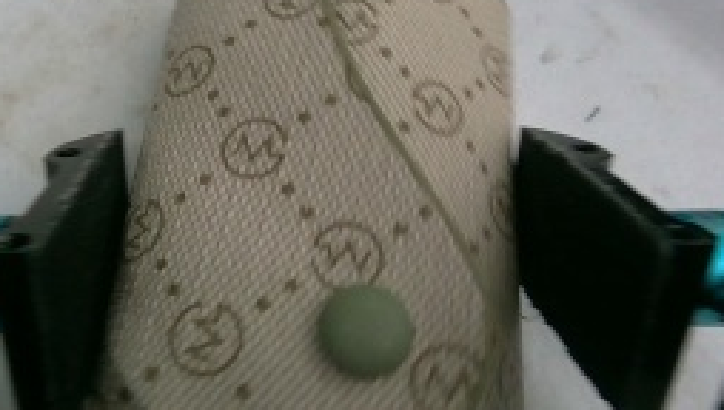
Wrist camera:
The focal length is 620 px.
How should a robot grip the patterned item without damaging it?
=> Hold it gently by its sides so that its surface isn't creased or scratched.
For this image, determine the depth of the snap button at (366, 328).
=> roughly 72 millimetres
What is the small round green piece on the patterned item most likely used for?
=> Fastening the flap shut
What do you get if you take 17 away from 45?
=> Taking 17 away from 45 leaves 28.
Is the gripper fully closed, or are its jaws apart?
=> The gripper's jaws are apart, with the patterned item between them.
